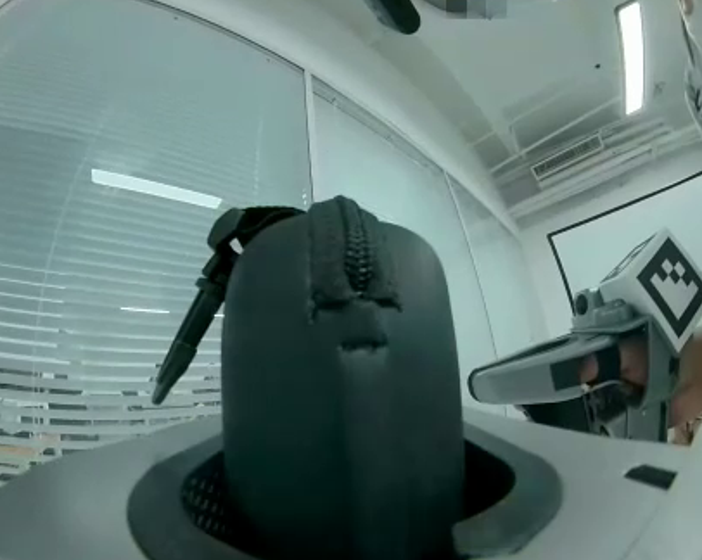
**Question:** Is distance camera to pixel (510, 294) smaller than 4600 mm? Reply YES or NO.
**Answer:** YES

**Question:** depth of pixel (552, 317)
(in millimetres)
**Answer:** 2745

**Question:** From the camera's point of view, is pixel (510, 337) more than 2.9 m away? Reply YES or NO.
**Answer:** NO

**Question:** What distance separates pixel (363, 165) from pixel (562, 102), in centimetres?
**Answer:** 298.5

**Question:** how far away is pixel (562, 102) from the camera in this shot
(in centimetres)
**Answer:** 212.5

